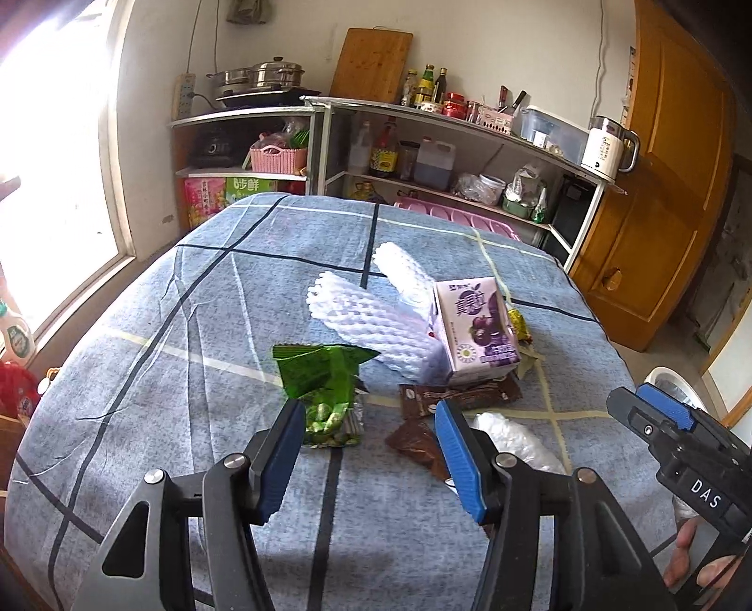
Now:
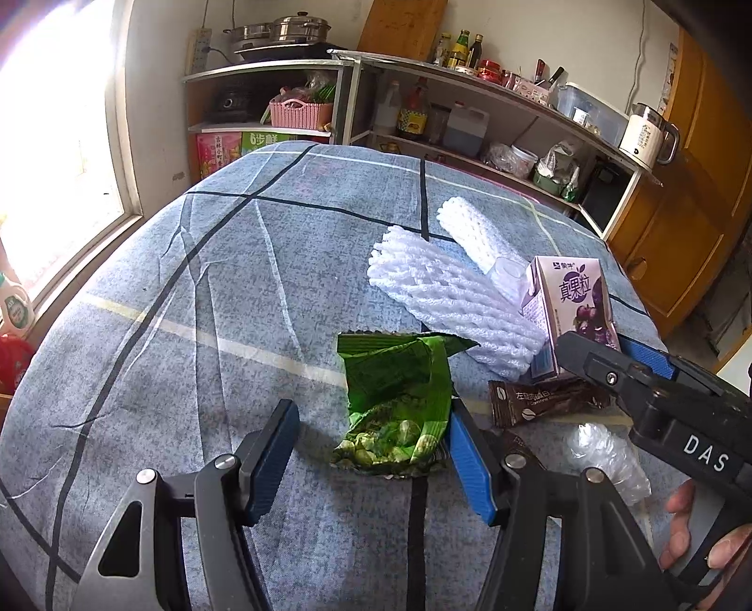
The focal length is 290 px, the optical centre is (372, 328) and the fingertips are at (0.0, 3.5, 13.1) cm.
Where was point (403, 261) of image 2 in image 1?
[328, 299]
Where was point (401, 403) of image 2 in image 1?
[318, 392]
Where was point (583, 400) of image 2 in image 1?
[491, 397]
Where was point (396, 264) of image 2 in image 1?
[324, 302]
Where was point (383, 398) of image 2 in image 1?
[308, 390]
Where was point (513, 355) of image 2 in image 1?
[405, 361]
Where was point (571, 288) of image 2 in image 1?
[467, 304]
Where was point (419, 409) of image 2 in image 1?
[331, 396]
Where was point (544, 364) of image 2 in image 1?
[443, 367]
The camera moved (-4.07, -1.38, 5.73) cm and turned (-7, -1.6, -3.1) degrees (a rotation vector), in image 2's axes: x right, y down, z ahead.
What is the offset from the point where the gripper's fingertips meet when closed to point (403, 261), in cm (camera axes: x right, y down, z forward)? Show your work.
In image 1: (328, 299)
Lens distortion: small
Corrected for the turn = (328, 299) rotated by (7, 1.6, 3.1) degrees = (338, 261)
Shift in x = 338 - 403 = -65 px
Pixels from centre = 338 - 372 = -34 px
Depth = (focal length * move right - pixels from centre * move ahead) / shift = (290 * (-4.07) - (-34) * 5.73) / (-65) = (-1180.3 - (-194.82)) / (-65) = -985.48 / (-65) = 15.2 cm
Right of the camera = (x - centre x) * depth / focal length = (403 - 372) * 15.2 / 290 = 1.6 cm
Down from the camera = (y - centre y) * depth / focal length = (261 - 328) * 15.2 / 290 = -3.5 cm
Offset = (right, down, depth) - fingertips = (1.6, -3.5, 15.2) - (0.0, 3.5, 13.1) = (1.6, -7.0, 2.1) cm
Between the fingers? no
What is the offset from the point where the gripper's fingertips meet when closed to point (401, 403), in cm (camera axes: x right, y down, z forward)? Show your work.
In image 1: (318, 392)
Lens distortion: small
Corrected for the turn = (318, 392) rotated by (7, 1.6, 3.1) degrees = (325, 353)
Shift in x = 325 - 401 = -76 px
Pixels from centre = 325 - 372 = -47 px
Depth = (focal length * move right - pixels from centre * move ahead) / shift = (290 * (-4.07) - (-47) * 5.73) / (-76) = (-1180.3 - (-269.31)) / (-76) = -910.99 / (-76) = 12.0 cm
Right of the camera = (x - centre x) * depth / focal length = (401 - 372) * 12.0 / 290 = 1.2 cm
Down from the camera = (y - centre y) * depth / focal length = (403 - 328) * 12.0 / 290 = 3.1 cm
Offset = (right, down, depth) - fingertips = (1.2, 3.1, 12.0) - (0.0, 3.5, 13.1) = (1.2, -0.4, -1.1) cm
Between the fingers? yes
